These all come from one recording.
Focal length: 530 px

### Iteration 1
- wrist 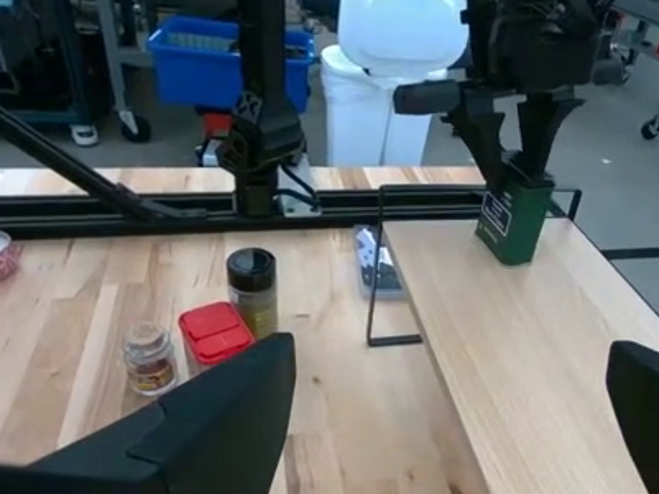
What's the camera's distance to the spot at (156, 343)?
1.6 feet

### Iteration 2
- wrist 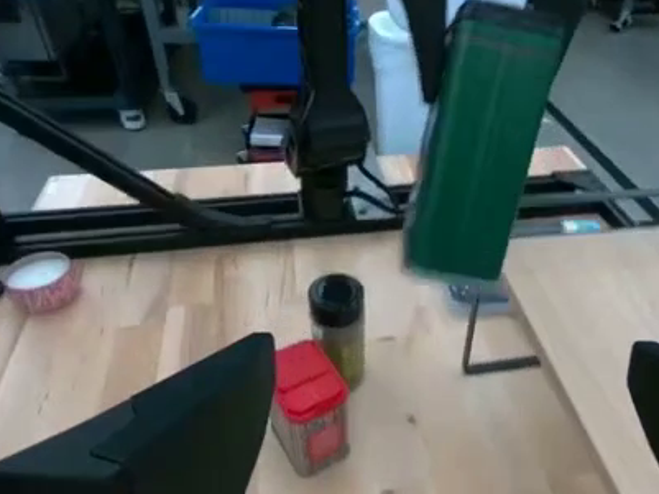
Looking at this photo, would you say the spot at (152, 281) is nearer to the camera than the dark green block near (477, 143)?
no
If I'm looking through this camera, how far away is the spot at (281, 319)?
1.8 feet
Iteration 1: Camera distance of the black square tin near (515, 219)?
1.4 feet
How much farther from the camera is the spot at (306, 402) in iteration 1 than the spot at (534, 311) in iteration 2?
0.5 feet

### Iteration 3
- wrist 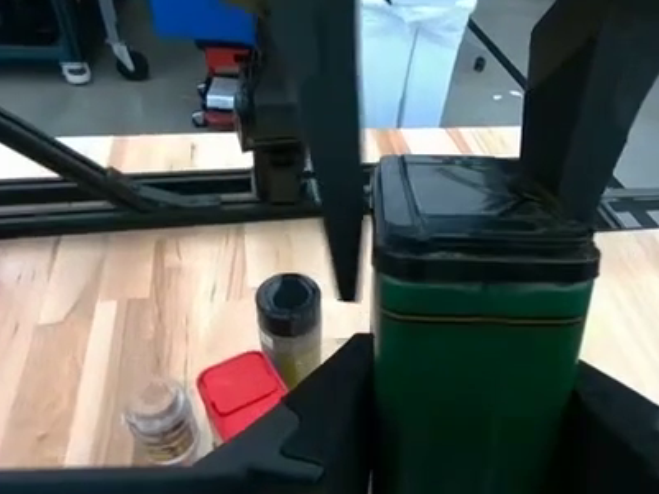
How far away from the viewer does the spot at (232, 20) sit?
6.0 feet
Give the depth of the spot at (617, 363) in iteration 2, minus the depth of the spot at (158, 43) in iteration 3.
-7.8 feet

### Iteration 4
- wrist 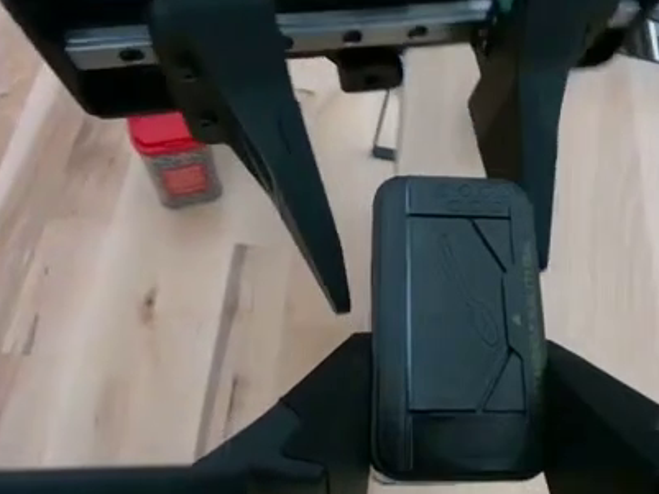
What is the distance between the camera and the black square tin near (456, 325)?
0.3 feet
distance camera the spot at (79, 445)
1.2 feet
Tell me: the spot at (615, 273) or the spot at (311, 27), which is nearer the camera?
the spot at (311, 27)
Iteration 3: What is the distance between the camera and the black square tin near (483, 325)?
0.2 feet
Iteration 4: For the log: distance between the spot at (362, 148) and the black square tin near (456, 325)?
1.3 feet
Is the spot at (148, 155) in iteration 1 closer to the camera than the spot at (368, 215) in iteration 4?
no
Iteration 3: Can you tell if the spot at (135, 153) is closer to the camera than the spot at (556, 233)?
no
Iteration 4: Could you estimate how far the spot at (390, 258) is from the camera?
0.3 feet
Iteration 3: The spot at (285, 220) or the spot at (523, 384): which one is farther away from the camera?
the spot at (285, 220)
